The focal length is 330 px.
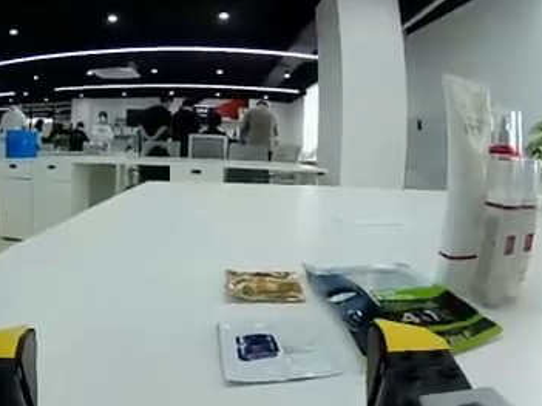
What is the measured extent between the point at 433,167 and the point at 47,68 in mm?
4971

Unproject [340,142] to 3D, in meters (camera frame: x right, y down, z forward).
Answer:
(0.575, -0.472, 2.581)

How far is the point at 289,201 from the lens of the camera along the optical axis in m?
0.728

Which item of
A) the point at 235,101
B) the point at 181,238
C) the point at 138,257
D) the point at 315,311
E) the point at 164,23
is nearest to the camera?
the point at 315,311

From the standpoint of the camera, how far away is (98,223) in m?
0.420

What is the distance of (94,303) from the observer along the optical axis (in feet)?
0.652

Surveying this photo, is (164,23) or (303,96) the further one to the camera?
(303,96)

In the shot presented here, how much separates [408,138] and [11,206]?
12.416 feet

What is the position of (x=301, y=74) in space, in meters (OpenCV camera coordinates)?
(0.481, -1.733, 4.247)

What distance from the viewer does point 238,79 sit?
418.9cm

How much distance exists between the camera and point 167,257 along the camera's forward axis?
0.316 meters

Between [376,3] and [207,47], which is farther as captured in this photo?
[207,47]

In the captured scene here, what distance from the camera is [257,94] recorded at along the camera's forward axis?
13.903 ft

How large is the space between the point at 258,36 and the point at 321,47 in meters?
1.277

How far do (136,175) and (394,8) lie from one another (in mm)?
2984

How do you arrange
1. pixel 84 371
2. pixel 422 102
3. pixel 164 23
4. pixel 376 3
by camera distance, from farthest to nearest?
pixel 164 23, pixel 422 102, pixel 376 3, pixel 84 371

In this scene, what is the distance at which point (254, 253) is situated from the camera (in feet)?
1.154

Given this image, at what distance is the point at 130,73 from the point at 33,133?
6.534 ft

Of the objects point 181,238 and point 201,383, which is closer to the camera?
point 201,383

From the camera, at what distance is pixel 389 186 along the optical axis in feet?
8.691

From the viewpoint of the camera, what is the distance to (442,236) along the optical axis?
26.6cm

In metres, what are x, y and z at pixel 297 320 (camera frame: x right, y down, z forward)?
(0.021, 0.080, 0.214)

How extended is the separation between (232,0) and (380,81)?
5.861ft
